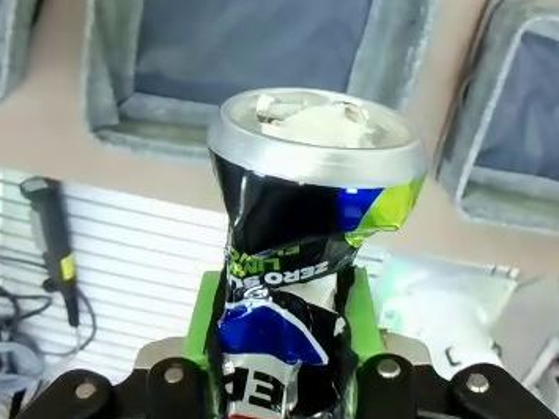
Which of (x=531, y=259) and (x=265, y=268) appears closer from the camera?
(x=265, y=268)

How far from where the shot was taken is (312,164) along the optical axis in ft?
0.373

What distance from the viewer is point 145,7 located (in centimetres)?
50.3

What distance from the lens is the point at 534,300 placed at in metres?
1.924

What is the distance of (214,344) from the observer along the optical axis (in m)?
0.126

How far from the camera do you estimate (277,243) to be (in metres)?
0.123

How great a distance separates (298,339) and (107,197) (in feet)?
2.298

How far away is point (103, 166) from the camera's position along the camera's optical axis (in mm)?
597

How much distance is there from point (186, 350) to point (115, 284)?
78.7cm

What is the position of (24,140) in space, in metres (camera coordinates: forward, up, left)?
(0.575, 0.071, 0.278)

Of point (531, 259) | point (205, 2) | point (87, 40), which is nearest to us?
point (87, 40)

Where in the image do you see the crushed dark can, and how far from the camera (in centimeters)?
(307, 197), 11.7 centimeters

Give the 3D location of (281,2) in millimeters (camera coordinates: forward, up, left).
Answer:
(511, 194, -3)

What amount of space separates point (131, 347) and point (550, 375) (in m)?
1.809

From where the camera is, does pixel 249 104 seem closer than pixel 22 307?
Yes

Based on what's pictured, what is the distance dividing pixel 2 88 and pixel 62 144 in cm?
12.4

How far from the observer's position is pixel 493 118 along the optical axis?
0.581 meters

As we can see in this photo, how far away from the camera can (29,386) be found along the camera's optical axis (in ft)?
3.148
